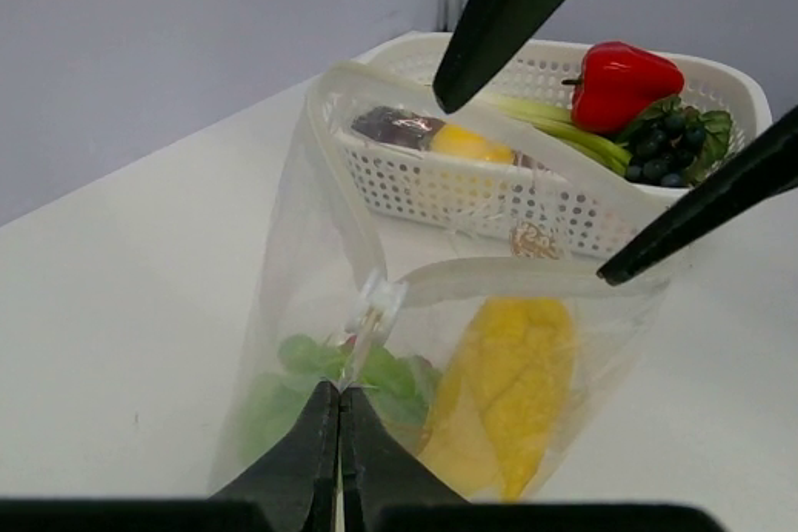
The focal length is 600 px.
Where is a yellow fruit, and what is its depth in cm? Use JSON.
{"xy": [458, 142], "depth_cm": 46.8}
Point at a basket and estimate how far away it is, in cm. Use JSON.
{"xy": [431, 188], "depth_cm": 49.4}
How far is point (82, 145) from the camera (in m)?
0.606
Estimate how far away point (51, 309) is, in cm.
49.4
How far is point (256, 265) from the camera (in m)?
0.516
